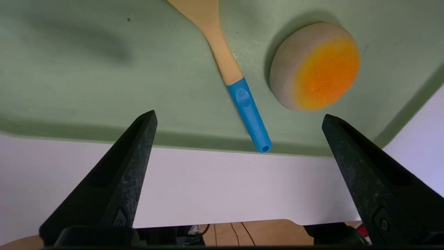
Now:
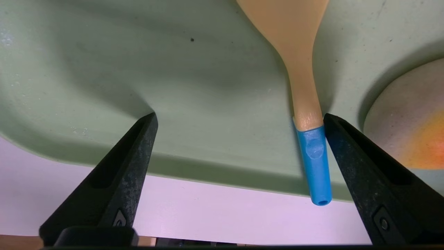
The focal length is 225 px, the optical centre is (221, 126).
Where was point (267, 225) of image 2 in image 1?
[219, 182]
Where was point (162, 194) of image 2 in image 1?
hidden
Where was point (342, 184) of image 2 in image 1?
[268, 127]
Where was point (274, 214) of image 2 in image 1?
[222, 166]
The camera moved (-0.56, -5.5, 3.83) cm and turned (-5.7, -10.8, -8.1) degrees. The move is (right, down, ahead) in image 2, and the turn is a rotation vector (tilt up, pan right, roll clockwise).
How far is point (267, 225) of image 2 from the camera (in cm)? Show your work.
In image 1: (219, 182)
Lens distortion: small
Without the rotation = (219, 182) rotated by (5.7, 10.8, 8.1) degrees = (255, 161)
Parallax in y = 161 - 225 = -64 px
Pixels from centre = 161 - 126 = 35 px
Depth = (focal length * move down - pixels from centre * move ahead) / parallax = (225 * (-5.5) - 35 * 3.83) / (-64) = (-1237.5 - 134.05) / (-64) = -1371.55 / (-64) = 21.4 cm
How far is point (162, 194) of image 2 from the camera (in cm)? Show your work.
In image 1: hidden, so can't triangulate
Depth ≈ 16.9 cm
